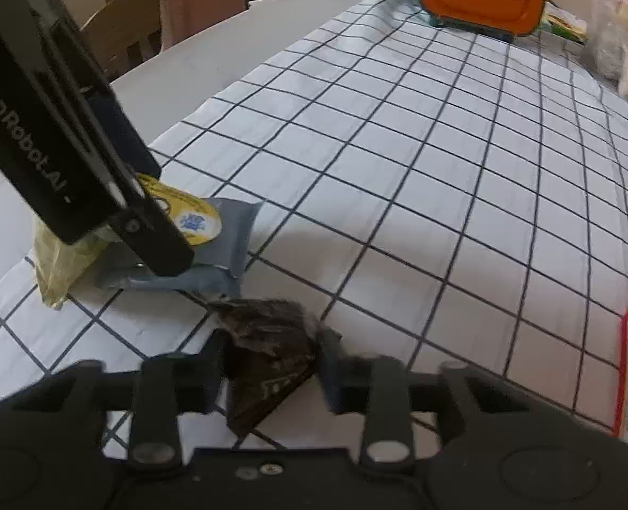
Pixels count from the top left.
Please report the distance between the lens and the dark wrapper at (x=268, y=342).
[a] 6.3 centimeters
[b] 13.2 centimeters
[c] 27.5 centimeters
[b]
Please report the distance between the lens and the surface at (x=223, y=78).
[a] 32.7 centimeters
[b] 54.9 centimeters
[a]
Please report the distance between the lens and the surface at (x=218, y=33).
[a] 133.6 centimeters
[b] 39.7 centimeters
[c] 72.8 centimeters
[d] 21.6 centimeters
[b]
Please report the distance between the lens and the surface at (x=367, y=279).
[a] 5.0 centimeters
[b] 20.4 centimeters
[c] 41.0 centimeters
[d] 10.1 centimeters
[b]
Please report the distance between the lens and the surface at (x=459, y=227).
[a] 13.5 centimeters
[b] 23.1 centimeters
[b]
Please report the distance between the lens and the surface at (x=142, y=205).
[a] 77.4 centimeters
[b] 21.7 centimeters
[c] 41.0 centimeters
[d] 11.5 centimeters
[d]
